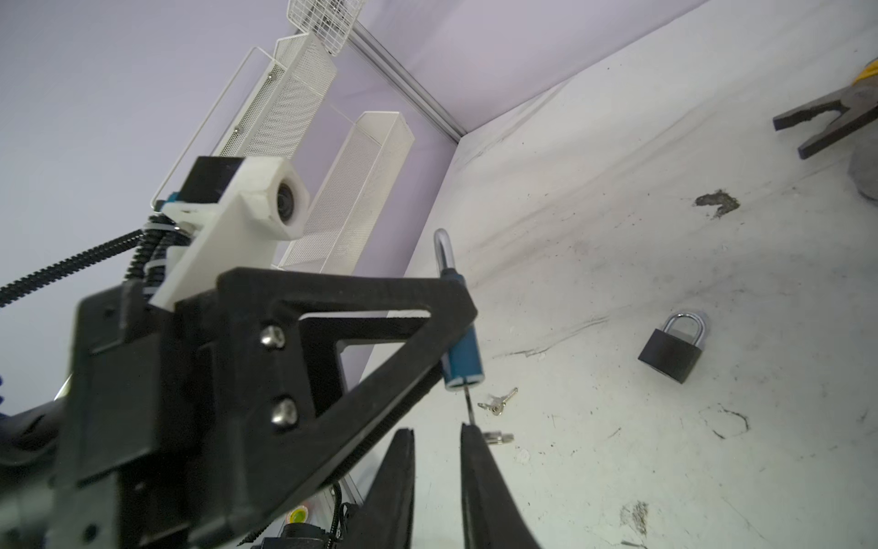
**To grab the black padlock, do I steer left or right?
(a) right
(b) left**
a

**How far away along the pointing direction is the black padlock from the gripper fingertips?
(a) 0.079 metres
(b) 0.119 metres**
b

